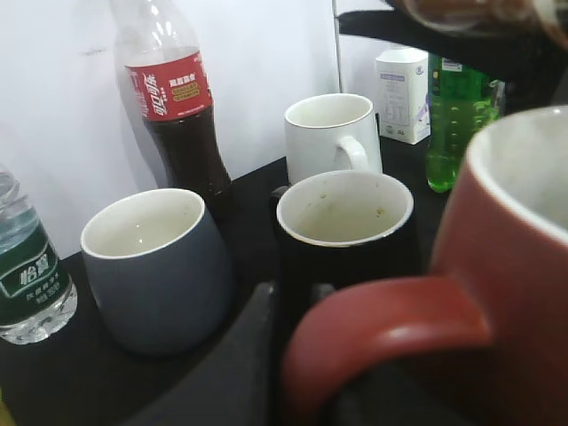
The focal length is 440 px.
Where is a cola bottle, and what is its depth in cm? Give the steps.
Location: (178, 106)
Opposite edges: (142, 114), (211, 97)
Span in the image = √((211 − 142)² + (114 − 97)²) = 71 px
Physical span ≈ 5.7 cm
Distance from the camera = focal length × physical span / span in the image = 440 × 5.7 / 71 = 35.3 cm
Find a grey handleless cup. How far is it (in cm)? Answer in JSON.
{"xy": [155, 267], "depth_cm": 24.9}
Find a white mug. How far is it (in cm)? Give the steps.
Location: (333, 133)
Opposite edges: (286, 142), (378, 130)
Span in the image = √((378 − 286)² + (142 − 130)²) = 93 px
Physical span ≈ 8.1 cm
Distance from the camera = focal length × physical span / span in the image = 440 × 8.1 / 93 = 38.3 cm
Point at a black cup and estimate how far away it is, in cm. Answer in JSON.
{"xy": [346, 217], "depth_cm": 29.6}
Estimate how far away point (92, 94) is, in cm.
37.0
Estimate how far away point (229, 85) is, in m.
0.438
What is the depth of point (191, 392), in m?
0.065
